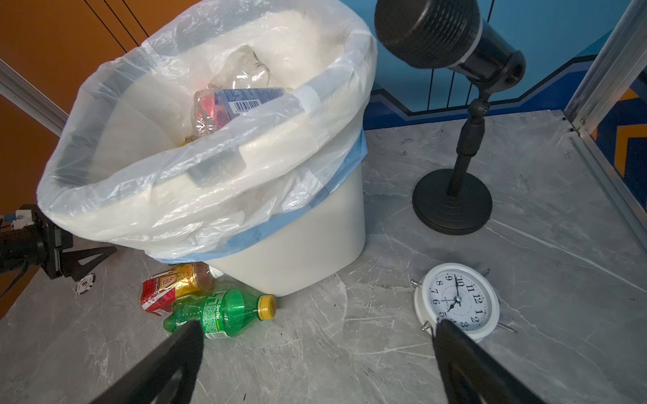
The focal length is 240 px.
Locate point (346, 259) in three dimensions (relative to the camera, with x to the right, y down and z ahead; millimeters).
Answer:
(32, 79, 350)

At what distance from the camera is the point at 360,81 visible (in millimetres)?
136

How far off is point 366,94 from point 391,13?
4.0cm

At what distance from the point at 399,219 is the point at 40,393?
652mm

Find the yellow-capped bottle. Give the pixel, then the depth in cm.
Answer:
(222,313), 32.3 cm

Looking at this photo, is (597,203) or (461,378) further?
(597,203)

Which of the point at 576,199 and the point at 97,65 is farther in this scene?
the point at 97,65

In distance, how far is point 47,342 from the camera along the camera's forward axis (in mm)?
432

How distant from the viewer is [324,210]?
230mm

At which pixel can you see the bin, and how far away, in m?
(298, 248), 0.262 m

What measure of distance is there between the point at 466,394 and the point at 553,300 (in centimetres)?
32.5

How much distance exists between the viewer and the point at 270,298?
0.339 meters

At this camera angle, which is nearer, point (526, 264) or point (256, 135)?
point (256, 135)

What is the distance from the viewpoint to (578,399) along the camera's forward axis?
0.253 meters

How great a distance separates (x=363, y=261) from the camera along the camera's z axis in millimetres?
378

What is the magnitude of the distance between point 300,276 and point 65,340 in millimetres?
476

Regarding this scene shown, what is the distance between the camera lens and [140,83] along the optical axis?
0.877 feet

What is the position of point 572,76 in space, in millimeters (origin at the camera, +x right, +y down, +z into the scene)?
(441, -210, 426)

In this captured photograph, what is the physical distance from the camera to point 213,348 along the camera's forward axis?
1.184 ft
